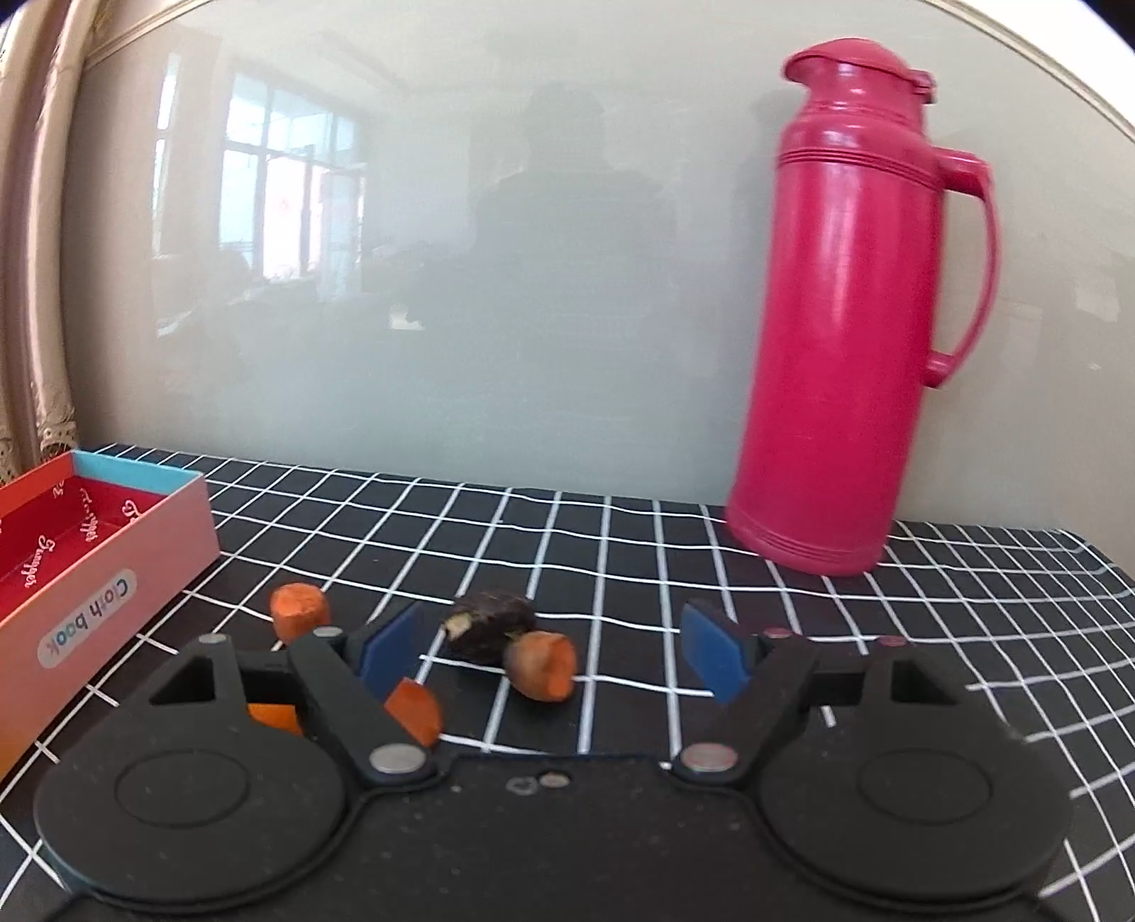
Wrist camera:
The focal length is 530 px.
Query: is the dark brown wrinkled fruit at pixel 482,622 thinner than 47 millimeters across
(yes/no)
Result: Yes.
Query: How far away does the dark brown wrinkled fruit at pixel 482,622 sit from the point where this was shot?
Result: I'd estimate 9 inches.
